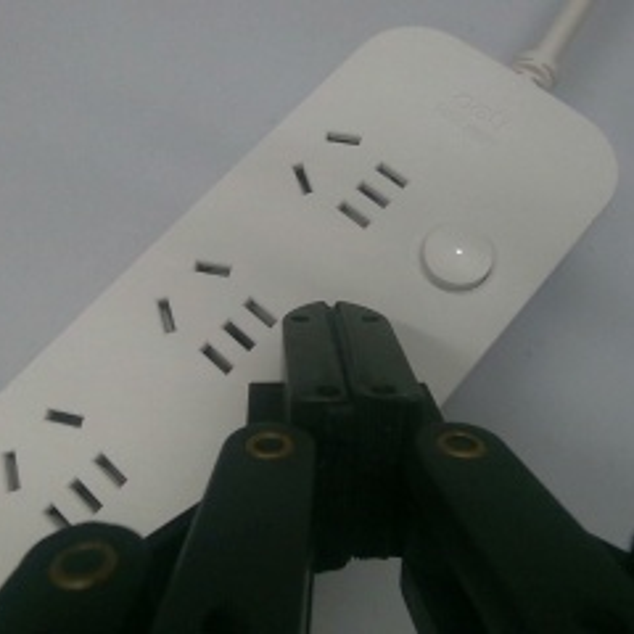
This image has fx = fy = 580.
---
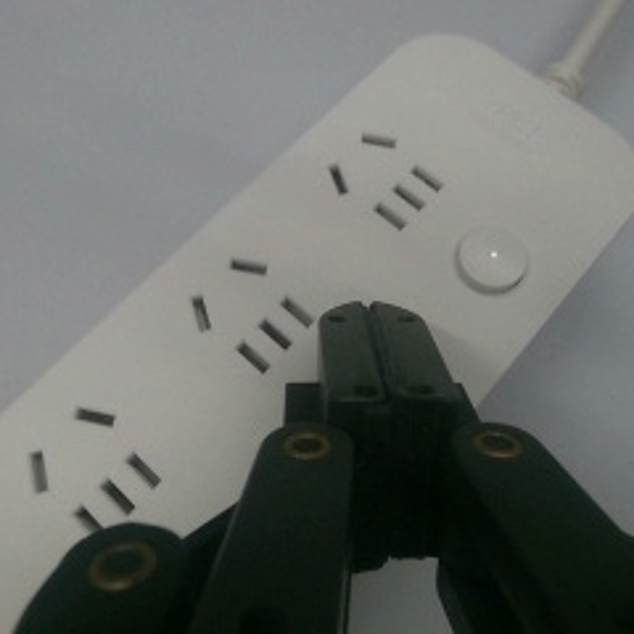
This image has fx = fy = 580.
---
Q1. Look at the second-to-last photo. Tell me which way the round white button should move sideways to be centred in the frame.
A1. left

